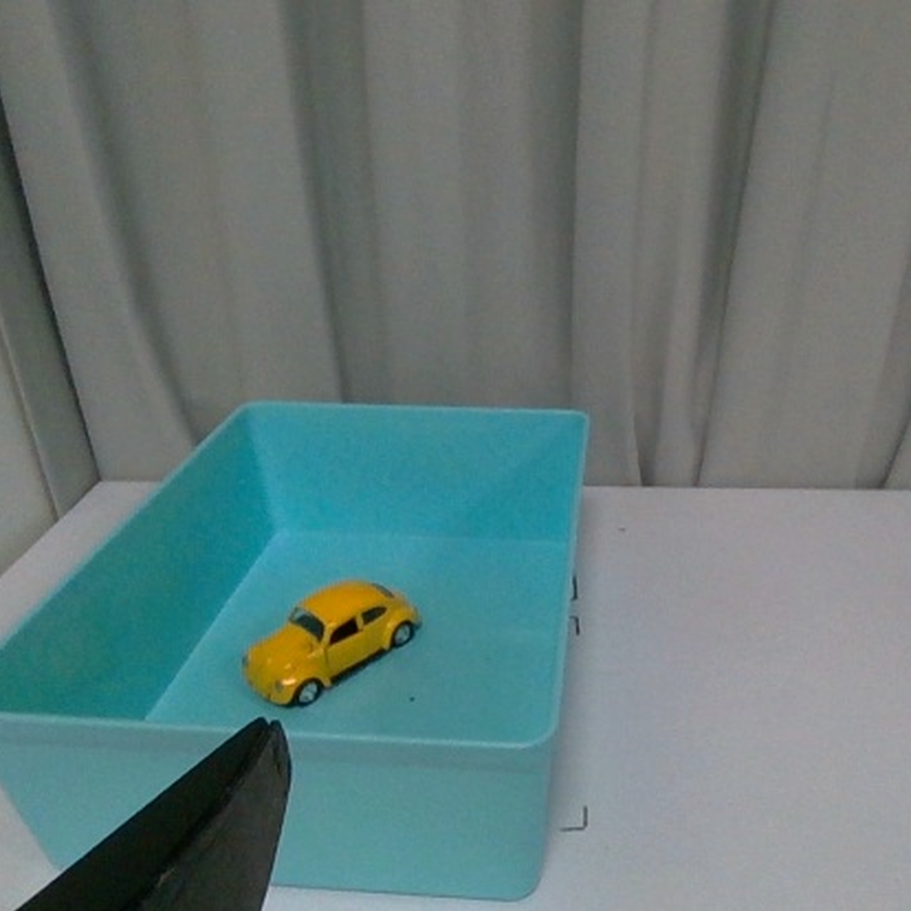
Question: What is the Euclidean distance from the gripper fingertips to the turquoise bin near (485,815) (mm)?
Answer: Around 258mm to the turquoise bin near (485,815).

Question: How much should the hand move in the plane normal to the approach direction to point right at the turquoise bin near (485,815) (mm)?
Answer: The alignment correction needed for the turquoise bin near (485,815) in the gripper's own frame is 34mm left and 195mm down.

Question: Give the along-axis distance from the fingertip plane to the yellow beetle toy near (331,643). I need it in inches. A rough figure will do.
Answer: Still 12in.

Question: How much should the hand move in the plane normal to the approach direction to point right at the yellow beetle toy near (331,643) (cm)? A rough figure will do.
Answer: The in-plane displacement from the gripper axis to the yellow beetle toy near (331,643) amounts to 12cm left and 21cm down.

